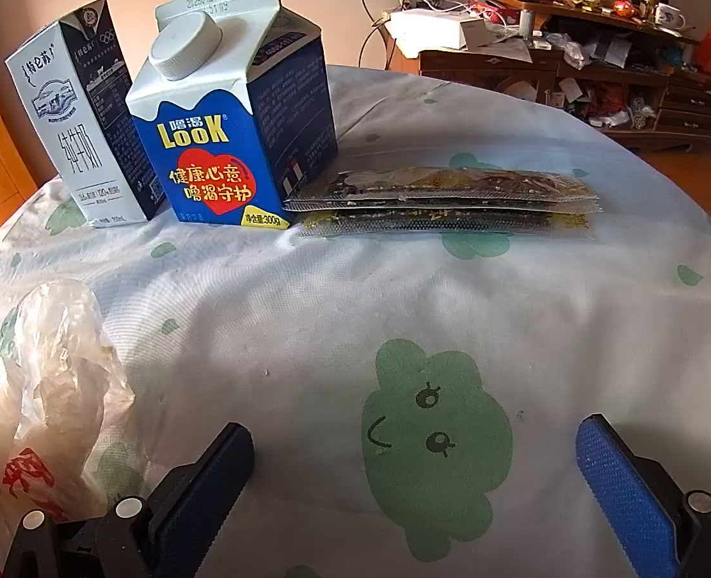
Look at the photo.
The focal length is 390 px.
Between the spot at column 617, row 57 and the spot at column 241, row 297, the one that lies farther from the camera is the spot at column 617, row 57.
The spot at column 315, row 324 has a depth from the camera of 14.1 cm.
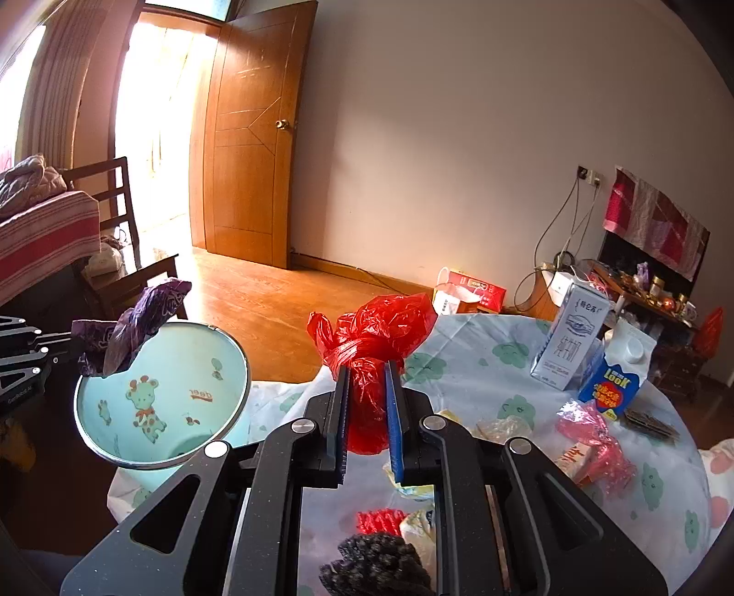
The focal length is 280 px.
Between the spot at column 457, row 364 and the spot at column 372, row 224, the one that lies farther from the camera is the spot at column 372, row 224.
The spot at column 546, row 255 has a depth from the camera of 139.5 cm.
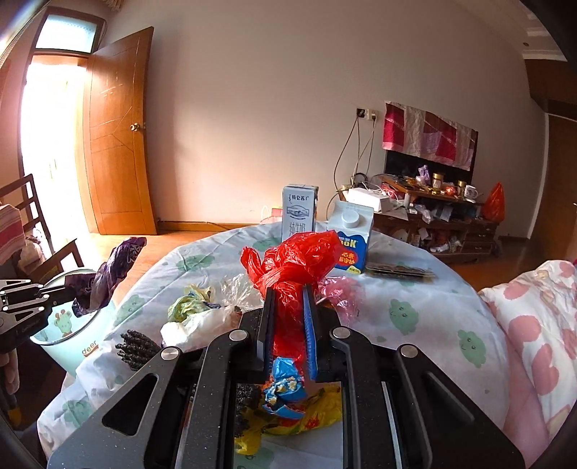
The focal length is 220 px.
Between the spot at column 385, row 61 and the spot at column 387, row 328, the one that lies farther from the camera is the spot at column 385, row 61.
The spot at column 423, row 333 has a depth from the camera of 23.3 cm.
